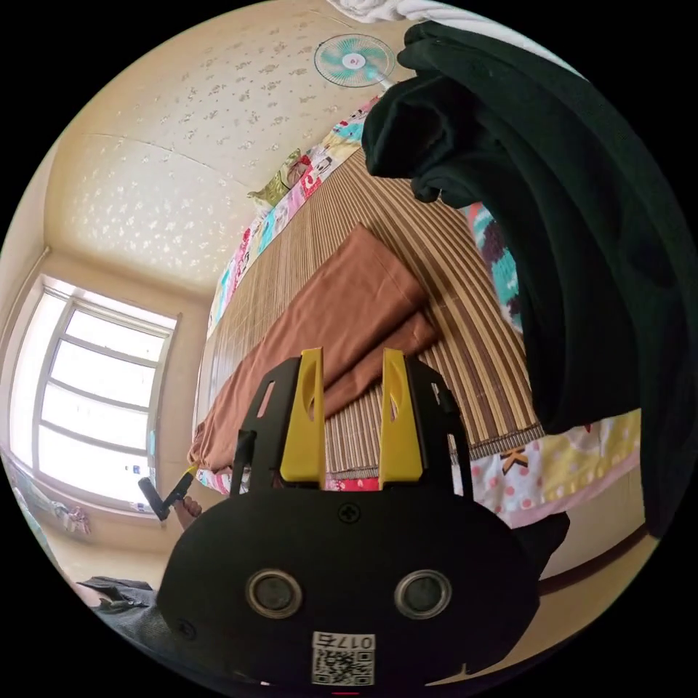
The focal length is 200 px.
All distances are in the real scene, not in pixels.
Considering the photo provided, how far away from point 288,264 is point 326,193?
0.944 feet

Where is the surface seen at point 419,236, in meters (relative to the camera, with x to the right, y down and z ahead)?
(0.104, -0.177, 0.262)

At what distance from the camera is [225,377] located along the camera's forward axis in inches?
30.18

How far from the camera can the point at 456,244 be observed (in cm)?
21.8

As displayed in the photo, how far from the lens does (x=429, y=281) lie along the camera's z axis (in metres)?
0.237

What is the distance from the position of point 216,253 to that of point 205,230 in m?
0.259

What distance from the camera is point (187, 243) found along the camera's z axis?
1343 mm

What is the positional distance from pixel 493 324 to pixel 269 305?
1.976ft

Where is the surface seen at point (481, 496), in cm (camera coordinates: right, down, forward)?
(12.3, 13.1, 13.9)

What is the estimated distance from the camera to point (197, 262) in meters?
1.543

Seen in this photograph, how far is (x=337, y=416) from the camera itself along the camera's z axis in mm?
288

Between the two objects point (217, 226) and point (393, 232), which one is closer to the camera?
point (393, 232)

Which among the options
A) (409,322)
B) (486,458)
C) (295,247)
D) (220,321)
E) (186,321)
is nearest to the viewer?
(486,458)

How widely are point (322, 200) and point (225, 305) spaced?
1003 mm

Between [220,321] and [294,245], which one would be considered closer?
[294,245]

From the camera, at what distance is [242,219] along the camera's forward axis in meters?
1.316

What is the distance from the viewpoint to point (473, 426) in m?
0.165

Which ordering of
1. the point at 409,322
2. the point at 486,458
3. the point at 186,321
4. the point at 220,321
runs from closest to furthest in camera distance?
the point at 486,458
the point at 409,322
the point at 220,321
the point at 186,321

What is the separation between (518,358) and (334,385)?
0.763 feet

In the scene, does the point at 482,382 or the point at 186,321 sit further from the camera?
the point at 186,321

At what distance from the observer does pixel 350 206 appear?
42.1cm

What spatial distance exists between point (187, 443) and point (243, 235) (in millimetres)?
1907

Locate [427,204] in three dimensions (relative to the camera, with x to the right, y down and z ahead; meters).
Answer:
(0.125, -0.245, 0.262)
